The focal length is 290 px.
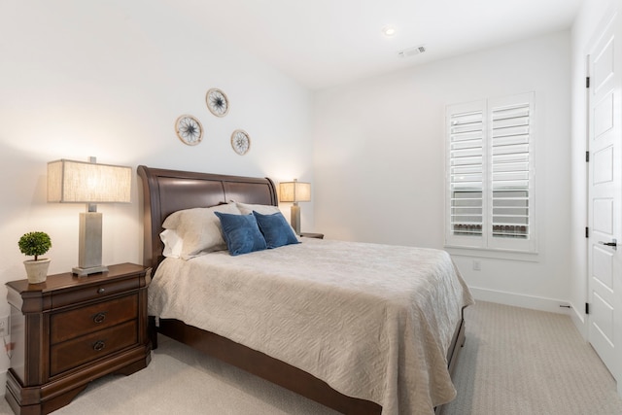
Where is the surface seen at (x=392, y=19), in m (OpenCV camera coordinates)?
(0.84, -1.95, 3.04)

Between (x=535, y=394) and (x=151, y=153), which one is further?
(x=151, y=153)

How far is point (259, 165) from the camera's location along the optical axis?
3945 mm

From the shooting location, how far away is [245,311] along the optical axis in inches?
71.9

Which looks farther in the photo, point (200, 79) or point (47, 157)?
point (200, 79)

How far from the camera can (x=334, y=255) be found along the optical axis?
2.46 metres

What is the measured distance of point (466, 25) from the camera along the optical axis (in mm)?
3139

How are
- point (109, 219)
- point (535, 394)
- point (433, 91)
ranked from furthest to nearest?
point (433, 91), point (109, 219), point (535, 394)

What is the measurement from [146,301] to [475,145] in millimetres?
3881

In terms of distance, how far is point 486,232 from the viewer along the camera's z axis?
357 cm

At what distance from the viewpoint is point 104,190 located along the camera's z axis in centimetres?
200

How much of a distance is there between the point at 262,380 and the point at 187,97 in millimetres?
2705

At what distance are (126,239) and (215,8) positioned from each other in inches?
92.4

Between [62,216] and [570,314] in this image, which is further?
[570,314]

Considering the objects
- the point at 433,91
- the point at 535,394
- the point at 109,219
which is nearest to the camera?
the point at 535,394

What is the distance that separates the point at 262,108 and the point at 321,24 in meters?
1.29

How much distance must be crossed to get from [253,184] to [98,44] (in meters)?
1.91

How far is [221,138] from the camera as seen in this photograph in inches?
133

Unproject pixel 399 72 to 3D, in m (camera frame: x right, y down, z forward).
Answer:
(1.27, -1.93, 4.17)

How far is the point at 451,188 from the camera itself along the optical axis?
12.4 feet

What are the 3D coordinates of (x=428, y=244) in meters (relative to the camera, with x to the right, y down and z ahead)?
(1.59, 0.50, 3.96)

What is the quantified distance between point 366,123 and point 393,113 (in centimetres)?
42

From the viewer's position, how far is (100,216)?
2086mm
